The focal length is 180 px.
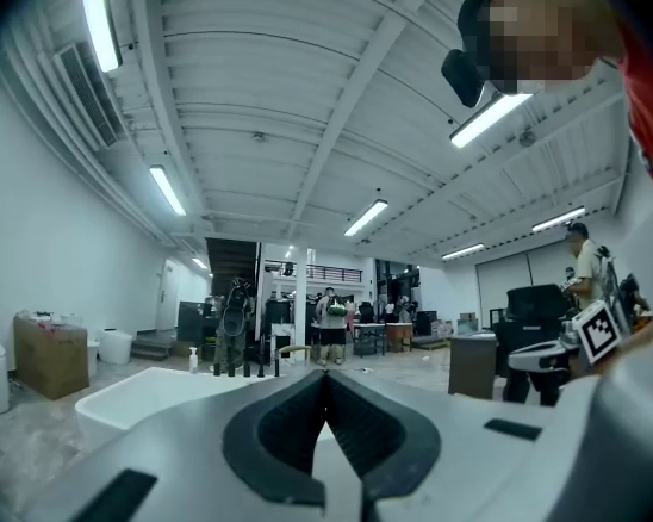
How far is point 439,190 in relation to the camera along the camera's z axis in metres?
2.52

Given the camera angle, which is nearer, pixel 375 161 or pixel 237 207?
pixel 375 161

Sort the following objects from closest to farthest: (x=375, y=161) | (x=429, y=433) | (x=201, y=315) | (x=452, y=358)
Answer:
(x=429, y=433), (x=452, y=358), (x=375, y=161), (x=201, y=315)

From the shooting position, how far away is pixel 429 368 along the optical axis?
2.63 meters

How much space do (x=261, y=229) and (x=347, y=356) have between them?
354.8cm

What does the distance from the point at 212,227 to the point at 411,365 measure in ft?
16.05

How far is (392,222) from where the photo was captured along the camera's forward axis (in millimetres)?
3562

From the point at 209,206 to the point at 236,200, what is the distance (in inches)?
24.55

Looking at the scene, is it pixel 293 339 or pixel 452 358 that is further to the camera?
pixel 293 339

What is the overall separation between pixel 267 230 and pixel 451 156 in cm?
361.7

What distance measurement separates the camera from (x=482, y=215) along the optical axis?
299.1 centimetres

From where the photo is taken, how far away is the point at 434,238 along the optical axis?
4.19 meters

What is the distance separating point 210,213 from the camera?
291.7 centimetres

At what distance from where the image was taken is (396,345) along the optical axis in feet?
14.02

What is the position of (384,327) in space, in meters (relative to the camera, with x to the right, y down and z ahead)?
(1.491, 1.673, 4.291)

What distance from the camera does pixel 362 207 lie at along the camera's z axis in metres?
3.21

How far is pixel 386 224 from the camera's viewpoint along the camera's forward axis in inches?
146.77

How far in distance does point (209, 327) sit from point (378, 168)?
4.00 meters

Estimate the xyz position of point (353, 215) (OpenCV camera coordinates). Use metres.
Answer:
(0.521, -0.899, 3.466)

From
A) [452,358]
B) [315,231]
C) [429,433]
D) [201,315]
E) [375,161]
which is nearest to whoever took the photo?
[429,433]

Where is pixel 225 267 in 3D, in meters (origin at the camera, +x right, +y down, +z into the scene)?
(-2.622, 0.135, 4.306)

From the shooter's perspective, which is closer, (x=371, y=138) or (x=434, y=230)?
(x=371, y=138)

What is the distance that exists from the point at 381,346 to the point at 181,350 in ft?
14.86
